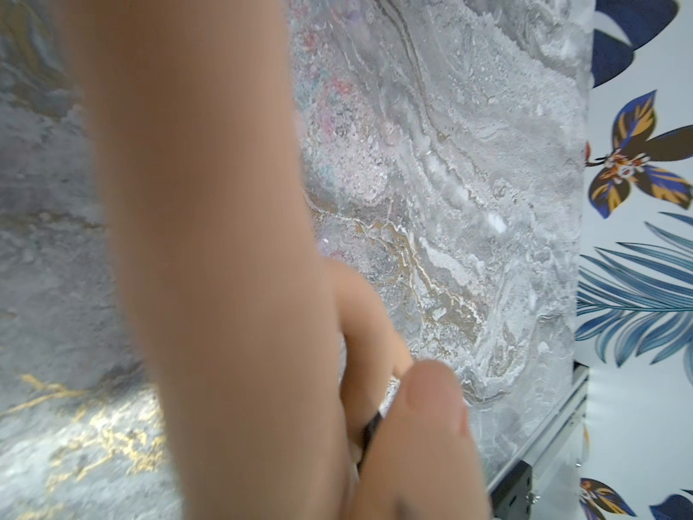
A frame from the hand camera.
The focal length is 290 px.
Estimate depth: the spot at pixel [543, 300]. The depth is 362 mm.
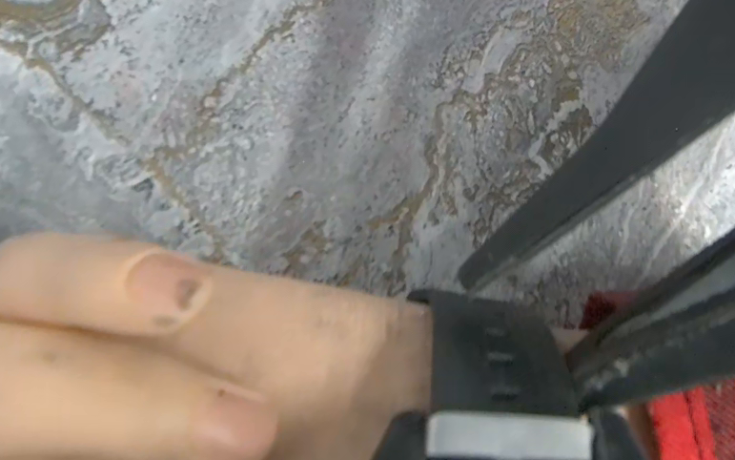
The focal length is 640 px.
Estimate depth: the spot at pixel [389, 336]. The depth is 120 mm.
